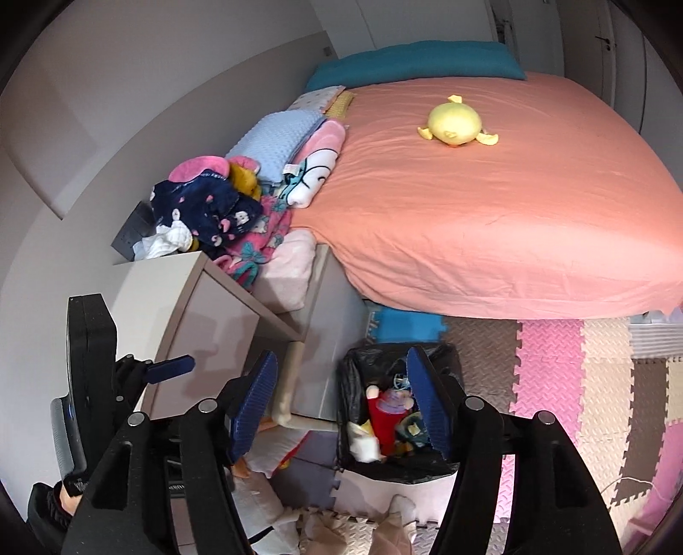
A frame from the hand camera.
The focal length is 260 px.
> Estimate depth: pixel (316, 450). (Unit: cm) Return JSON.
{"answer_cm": 78.9}
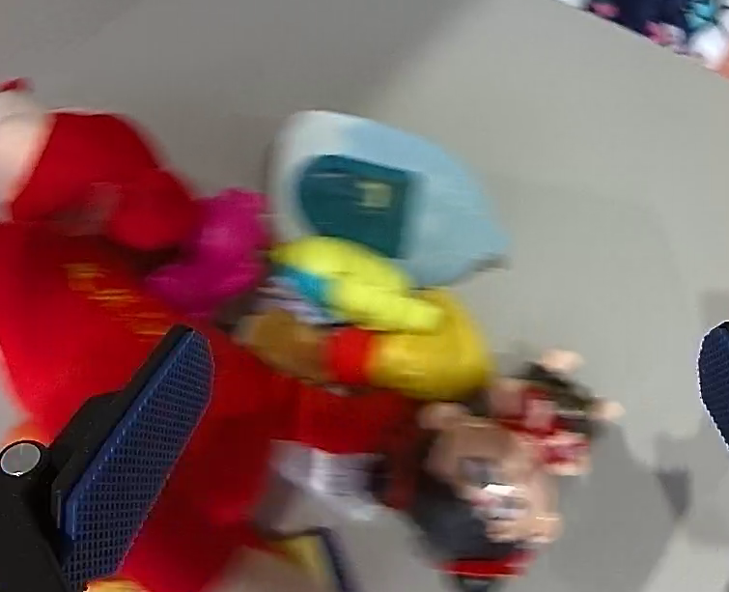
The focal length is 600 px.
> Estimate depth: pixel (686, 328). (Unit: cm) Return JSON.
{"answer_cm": 25.4}
